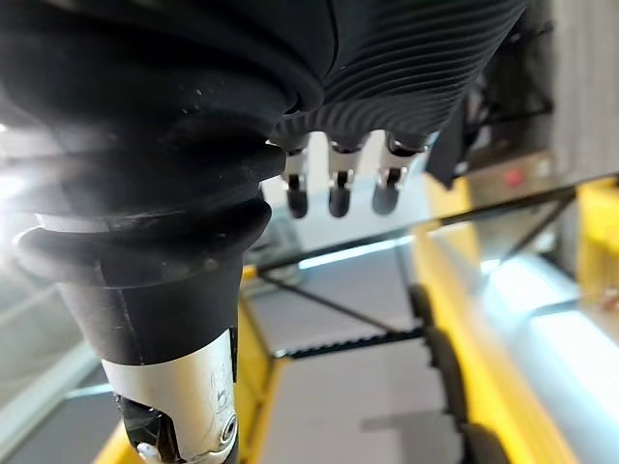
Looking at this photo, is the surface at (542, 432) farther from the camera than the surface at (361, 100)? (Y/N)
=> Y
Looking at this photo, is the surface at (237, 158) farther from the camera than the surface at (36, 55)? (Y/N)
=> Y
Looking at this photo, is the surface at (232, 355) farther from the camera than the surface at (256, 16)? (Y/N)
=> Y
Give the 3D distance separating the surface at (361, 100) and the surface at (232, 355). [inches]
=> around 3in
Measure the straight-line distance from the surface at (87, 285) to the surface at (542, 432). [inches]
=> around 21in
